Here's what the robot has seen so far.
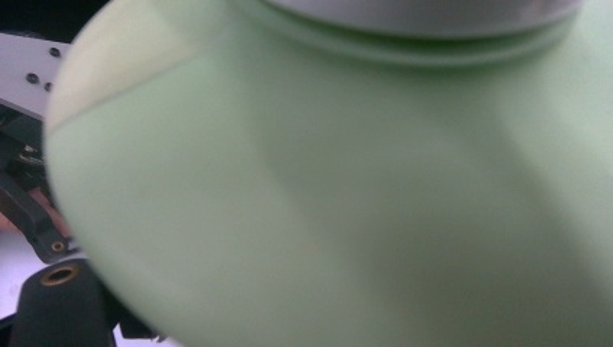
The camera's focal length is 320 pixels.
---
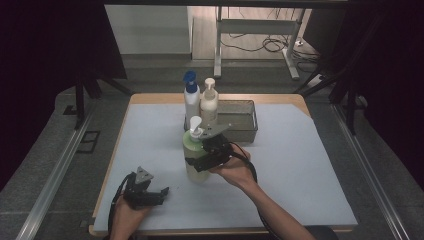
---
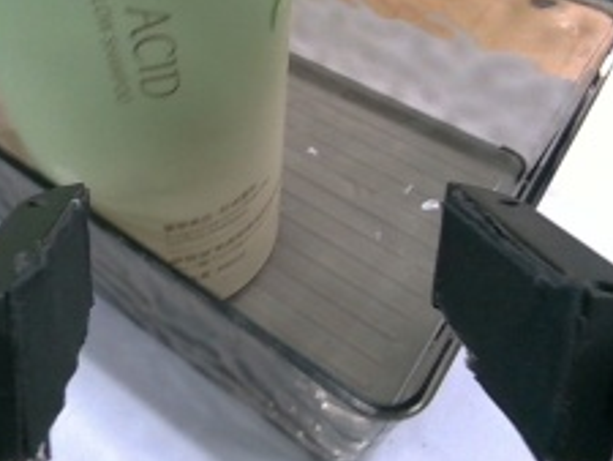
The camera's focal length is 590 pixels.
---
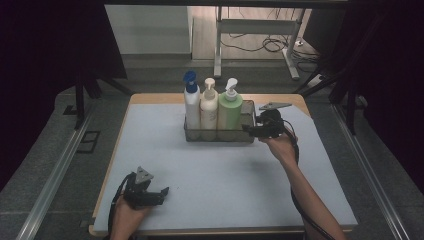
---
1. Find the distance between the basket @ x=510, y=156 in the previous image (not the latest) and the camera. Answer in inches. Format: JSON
{"value_in": 10.2}
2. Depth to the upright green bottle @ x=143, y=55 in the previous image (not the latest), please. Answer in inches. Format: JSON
{"value_in": 4.2}
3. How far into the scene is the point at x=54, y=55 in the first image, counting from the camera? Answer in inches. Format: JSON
{"value_in": 6.5}
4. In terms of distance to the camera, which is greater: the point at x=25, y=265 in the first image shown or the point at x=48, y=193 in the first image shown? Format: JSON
{"value": "point at x=25, y=265 in the first image shown"}
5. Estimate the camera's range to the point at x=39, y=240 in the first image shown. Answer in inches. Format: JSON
{"value_in": 6.8}
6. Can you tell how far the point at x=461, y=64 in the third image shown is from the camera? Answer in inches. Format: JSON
{"value_in": 9.5}
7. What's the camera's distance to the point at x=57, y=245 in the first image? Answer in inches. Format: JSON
{"value_in": 6.9}
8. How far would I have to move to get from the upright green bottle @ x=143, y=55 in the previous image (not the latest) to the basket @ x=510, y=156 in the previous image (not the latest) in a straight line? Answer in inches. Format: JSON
{"value_in": 7.4}
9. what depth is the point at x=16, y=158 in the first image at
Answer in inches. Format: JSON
{"value_in": 6.8}
